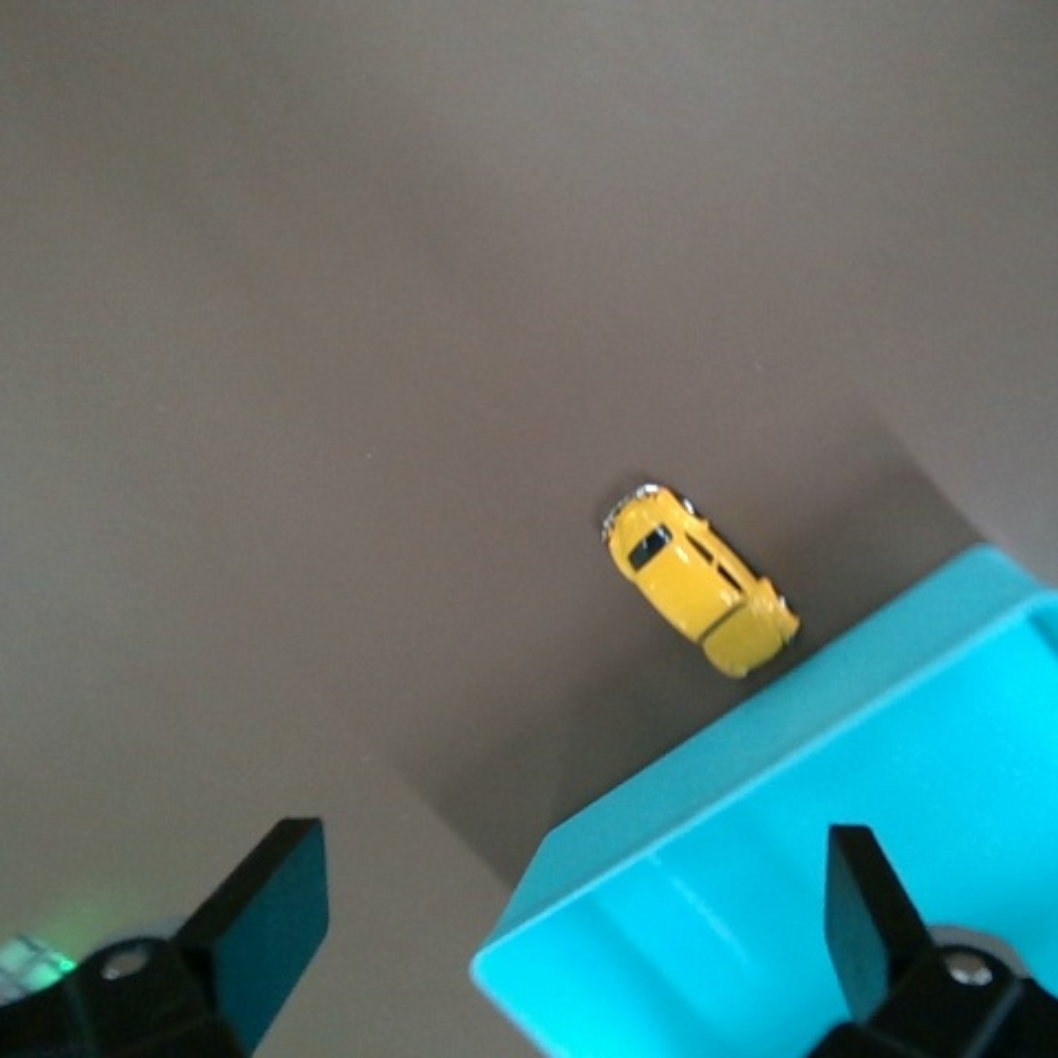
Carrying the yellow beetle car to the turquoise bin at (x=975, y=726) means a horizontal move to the right in the frame.
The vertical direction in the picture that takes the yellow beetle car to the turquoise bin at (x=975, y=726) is down.
